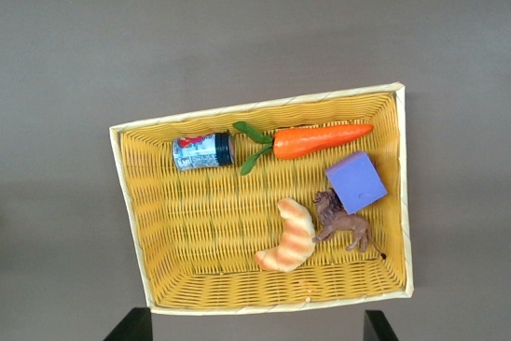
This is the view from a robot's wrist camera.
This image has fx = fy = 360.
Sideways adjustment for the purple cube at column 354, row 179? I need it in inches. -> 4 in to the right
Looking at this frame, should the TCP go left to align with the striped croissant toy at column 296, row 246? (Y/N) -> N
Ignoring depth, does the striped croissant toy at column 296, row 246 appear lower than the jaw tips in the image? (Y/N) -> N
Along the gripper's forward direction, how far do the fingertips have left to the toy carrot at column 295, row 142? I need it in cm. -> 35 cm
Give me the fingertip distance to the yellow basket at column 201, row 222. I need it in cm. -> 42 cm
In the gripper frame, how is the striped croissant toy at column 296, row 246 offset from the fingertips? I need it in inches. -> 1 in to the right, 3 in down, 14 in forward
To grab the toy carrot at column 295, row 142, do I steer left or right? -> right
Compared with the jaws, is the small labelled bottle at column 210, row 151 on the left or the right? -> left
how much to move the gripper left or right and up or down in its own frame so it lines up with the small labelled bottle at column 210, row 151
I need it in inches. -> 4 in to the left, 3 in up
